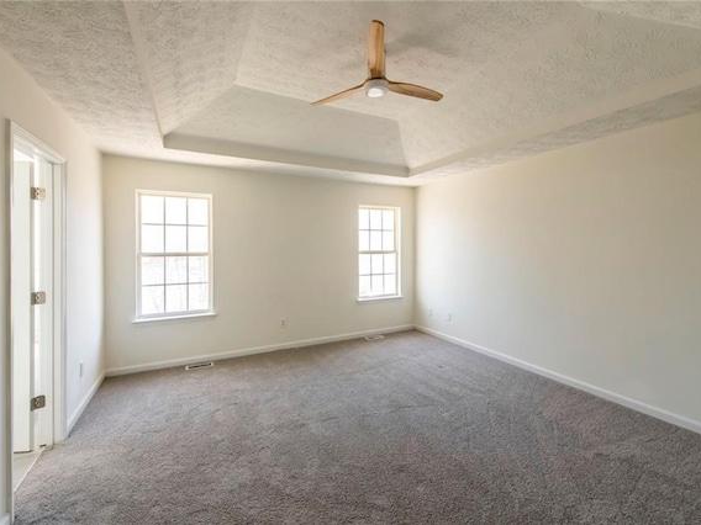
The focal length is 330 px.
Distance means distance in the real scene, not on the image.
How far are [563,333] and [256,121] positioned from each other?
402cm

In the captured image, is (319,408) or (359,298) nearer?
(319,408)

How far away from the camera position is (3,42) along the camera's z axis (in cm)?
166

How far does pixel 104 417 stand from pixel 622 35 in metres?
4.86

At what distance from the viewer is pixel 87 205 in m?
3.06

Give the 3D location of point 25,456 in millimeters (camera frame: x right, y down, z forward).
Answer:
(-2273, 1356, 2295)

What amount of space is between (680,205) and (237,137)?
420cm

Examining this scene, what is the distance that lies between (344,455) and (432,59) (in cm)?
315

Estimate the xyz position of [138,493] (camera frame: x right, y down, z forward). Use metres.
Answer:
(-1.25, 1.37, 1.95)

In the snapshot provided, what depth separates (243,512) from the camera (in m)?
1.81

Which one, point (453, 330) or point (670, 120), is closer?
point (670, 120)

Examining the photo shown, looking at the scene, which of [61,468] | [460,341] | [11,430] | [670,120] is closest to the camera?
[11,430]

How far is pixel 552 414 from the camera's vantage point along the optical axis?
9.45 ft

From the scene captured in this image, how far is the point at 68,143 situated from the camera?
8.58 ft

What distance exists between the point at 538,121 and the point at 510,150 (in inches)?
19.4

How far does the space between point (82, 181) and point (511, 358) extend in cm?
494

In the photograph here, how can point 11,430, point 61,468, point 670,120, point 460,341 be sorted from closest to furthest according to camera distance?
point 11,430 < point 61,468 < point 670,120 < point 460,341

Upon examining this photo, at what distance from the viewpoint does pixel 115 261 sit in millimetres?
3705

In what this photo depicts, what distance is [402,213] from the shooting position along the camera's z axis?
5.61m

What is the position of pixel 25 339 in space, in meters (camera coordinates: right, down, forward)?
(-2.31, 0.55, 2.33)

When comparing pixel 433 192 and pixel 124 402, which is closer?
pixel 124 402

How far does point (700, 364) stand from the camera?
2.64m

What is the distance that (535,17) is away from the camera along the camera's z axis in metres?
2.25
